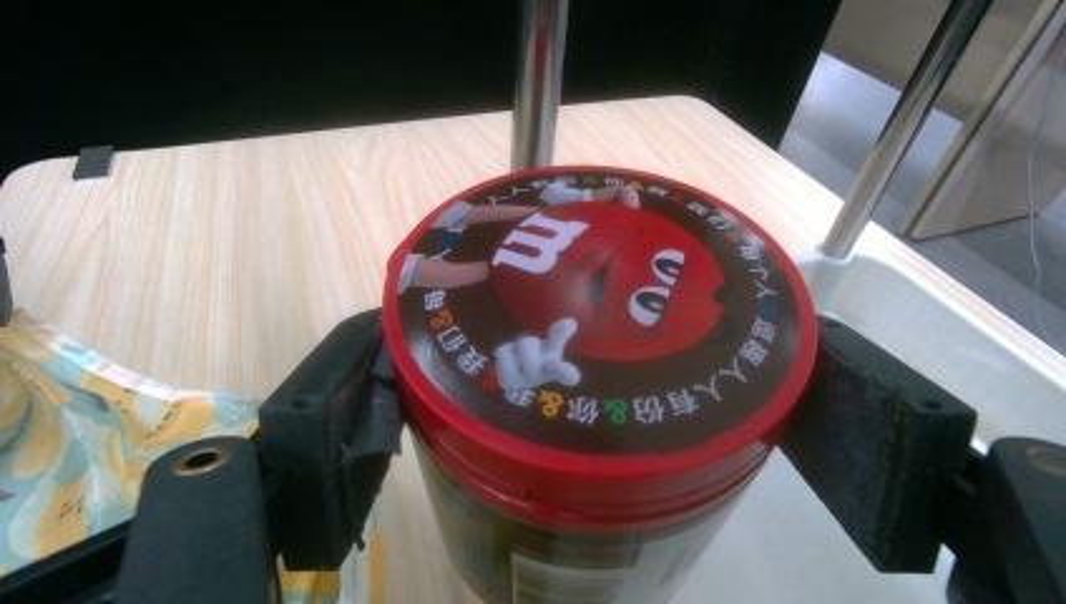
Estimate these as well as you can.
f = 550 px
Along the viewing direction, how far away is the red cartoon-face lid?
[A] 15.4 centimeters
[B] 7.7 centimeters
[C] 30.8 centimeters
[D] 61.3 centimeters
B
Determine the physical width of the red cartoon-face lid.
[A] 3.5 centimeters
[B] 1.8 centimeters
A
